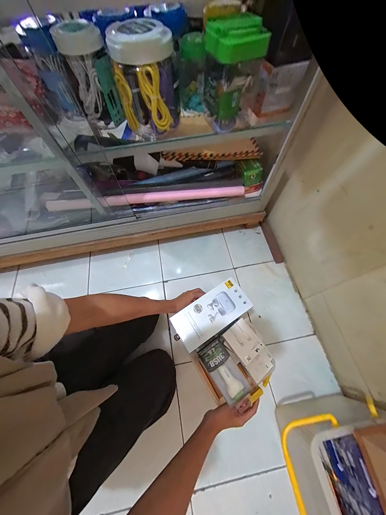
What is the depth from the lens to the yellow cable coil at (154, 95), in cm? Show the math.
Edges: (144, 65), (163, 132)
Real size parallel to the image plane ≈ 15.7 cm
Apparent size = √((163 - 144)² + (132 - 65)²) = 70 px
Focal length ≈ 180 px
Depth = focal length × real size / apparent size = 180 × 15.7 / 70 = 40.4 cm
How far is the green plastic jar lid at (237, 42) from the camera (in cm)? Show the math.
Edges: (204, 37), (270, 37)
Real size parallel to the image plane ≈ 12.9 cm
Apparent size = 270 - 204 = 66 px
Depth = focal length × real size / apparent size = 180 × 12.9 / 66 = 35.2 cm
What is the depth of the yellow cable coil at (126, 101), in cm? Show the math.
Edges: (116, 62), (137, 133)
Real size parallel to the image plane ≈ 18.3 cm
Apparent size = √((137 - 116)² + (133 - 62)²) = 74 px
Depth = focal length × real size / apparent size = 180 × 18.3 / 74 = 44.5 cm
